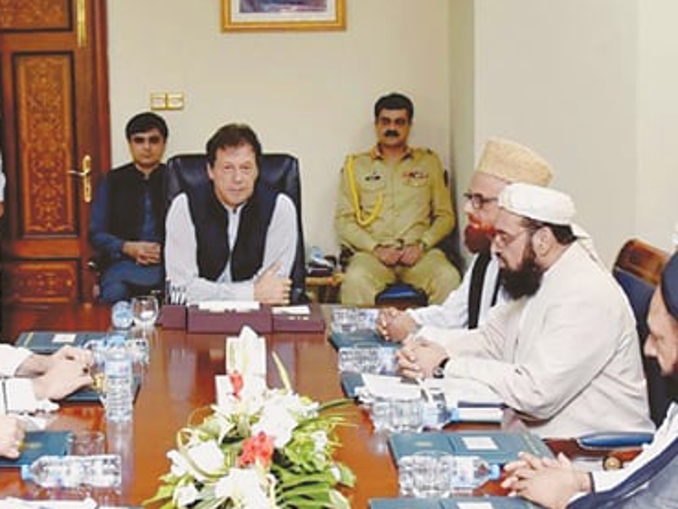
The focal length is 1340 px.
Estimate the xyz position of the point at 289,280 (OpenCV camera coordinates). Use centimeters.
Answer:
(-19, 10, 521)

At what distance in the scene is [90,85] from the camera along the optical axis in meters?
7.89

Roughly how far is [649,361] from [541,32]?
10.5 ft

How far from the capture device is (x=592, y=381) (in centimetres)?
351

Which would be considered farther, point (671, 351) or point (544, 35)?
point (544, 35)

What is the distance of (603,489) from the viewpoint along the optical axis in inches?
96.0

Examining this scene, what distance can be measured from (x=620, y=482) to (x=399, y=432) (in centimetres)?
75

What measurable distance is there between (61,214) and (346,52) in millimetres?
1903

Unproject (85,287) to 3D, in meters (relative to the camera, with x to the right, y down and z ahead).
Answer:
(-1.47, 0.20, 7.99)

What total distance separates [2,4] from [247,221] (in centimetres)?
305

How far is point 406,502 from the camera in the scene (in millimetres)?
2422

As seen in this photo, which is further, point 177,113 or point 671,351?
point 177,113

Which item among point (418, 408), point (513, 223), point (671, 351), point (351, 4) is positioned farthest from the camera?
point (351, 4)

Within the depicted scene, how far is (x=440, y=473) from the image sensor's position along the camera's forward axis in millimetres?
2553

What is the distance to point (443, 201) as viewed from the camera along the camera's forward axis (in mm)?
7285

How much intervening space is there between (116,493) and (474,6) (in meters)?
4.51

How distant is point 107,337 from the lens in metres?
4.14

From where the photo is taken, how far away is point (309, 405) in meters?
2.52

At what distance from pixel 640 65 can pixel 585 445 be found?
3181 mm

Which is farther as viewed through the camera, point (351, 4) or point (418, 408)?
point (351, 4)

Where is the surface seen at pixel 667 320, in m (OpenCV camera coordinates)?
(0.59, 0.12, 2.37)

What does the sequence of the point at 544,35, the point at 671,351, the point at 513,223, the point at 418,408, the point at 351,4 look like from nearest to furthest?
the point at 671,351
the point at 418,408
the point at 513,223
the point at 544,35
the point at 351,4

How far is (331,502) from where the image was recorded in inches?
93.3
